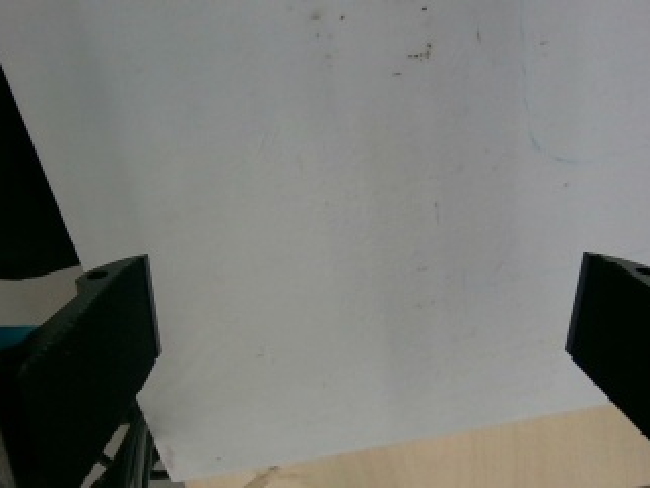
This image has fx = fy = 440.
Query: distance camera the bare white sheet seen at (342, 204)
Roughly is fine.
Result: Around 28 centimetres.
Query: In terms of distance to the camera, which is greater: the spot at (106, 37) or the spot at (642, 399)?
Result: The spot at (106, 37).
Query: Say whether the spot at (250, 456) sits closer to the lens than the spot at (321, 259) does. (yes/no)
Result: No.
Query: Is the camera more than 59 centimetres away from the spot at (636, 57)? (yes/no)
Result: No.
